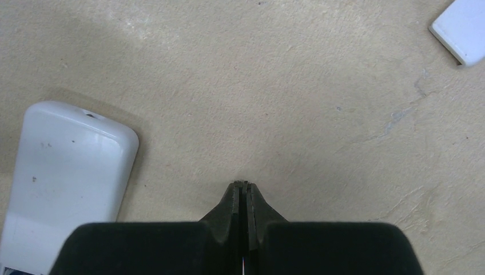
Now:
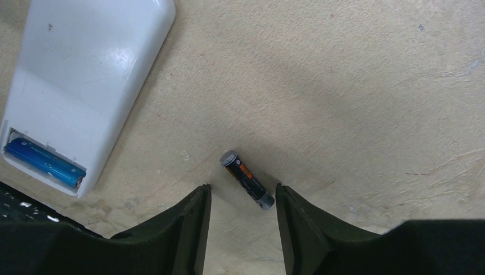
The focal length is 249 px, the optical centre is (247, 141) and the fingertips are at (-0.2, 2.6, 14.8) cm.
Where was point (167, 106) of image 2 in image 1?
[147, 212]
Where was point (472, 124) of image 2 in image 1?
[406, 169]
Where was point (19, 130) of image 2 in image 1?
[13, 268]
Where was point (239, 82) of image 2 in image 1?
[204, 180]
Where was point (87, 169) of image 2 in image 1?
out of view
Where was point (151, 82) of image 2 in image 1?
[129, 195]
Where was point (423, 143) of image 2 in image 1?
[373, 192]
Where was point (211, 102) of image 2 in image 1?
[184, 201]
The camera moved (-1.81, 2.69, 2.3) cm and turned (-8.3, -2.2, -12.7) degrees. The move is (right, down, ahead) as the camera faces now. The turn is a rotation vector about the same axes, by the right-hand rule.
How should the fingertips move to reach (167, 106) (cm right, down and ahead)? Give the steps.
Same point in image 1: (147, 212)
Lens distortion: small
With the camera's turn undone = (147, 212) rotated by (8.3, 2.2, 12.7) degrees = (151, 152)
Parallax in y = 152 - 106 = 46 px
Pixels from centre = 152 - 141 = 11 px
Depth = (focal length * move down - pixels from centre * move ahead) / parallax = (249 * 2.69 - 11 * 2.3) / 46 = (669.81 - 25.3) / 46 = 644.51 / 46 = 14.0 cm
Right of the camera = (x - centre x) * depth / focal length = (167 - 247) * 14.0 / 249 = -4.5 cm
Down from the camera = (y - centre y) * depth / focal length = (106 - 141) * 14.0 / 249 = -2.0 cm
From the fingertips = (right, down, depth) - fingertips = (-4.5, -2.0, 14.0) - (-0.2, 2.6, 14.8) = (-4.3, -4.6, -0.8) cm
Between the fingers? no
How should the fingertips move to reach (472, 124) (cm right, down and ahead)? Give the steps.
Same point in image 1: (406, 169)
Lens distortion: small
With the camera's turn undone = (406, 169) rotated by (8.3, 2.2, 12.7) degrees = (411, 169)
Parallax in x = 411 - 472 = -61 px
Pixels from centre = 411 - 247 = 164 px
Depth = (focal length * move right - pixels from centre * move ahead) / parallax = (249 * (-1.81) - 164 * 2.3) / (-61) = (-450.69 - 377.2) / (-61) = -827.89 / (-61) = 13.6 cm
Right of the camera: about 12.5 cm
Down from the camera: about -0.9 cm
From the fingertips = (right, down, depth) - fingertips = (12.5, -0.9, 13.6) - (-0.2, 2.6, 14.8) = (12.7, -3.5, -1.2) cm
Between the fingers? no
